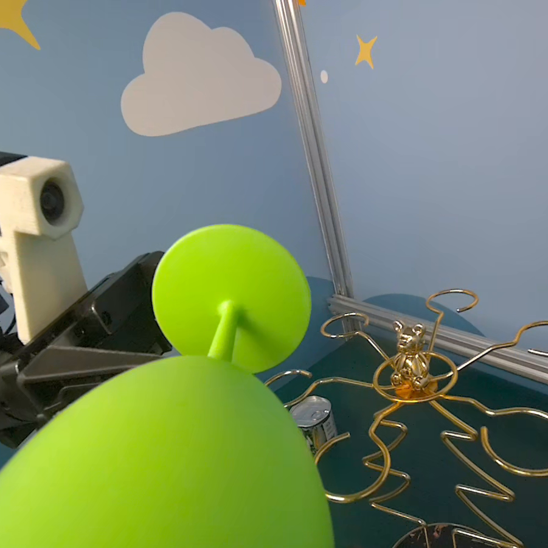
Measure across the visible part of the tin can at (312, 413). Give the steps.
Physical size ≈ 8.1 cm
Endpoints: (304, 398), (328, 440)
Size in pixels = √((328 - 304)² + (440 - 398)²) = 48 px
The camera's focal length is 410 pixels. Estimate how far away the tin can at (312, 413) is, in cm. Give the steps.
Distance from the camera = focal length · physical size / size in pixels = 410 · 8.1 / 48 = 69.2 cm
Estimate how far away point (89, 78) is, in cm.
61.7
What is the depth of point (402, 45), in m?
0.63
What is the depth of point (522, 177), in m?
0.58
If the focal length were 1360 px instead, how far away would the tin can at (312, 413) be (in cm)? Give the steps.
Distance from the camera = focal length · physical size / size in pixels = 1360 · 8.1 / 48 = 229.5 cm
